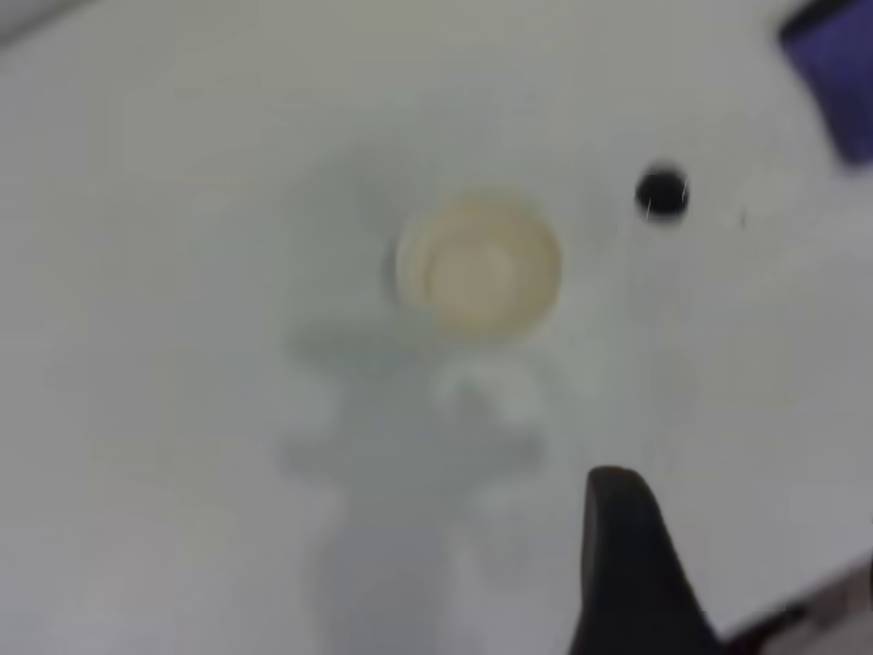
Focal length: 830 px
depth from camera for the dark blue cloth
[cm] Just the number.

57

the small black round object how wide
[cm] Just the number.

4

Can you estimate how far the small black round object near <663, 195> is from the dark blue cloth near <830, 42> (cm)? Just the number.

15

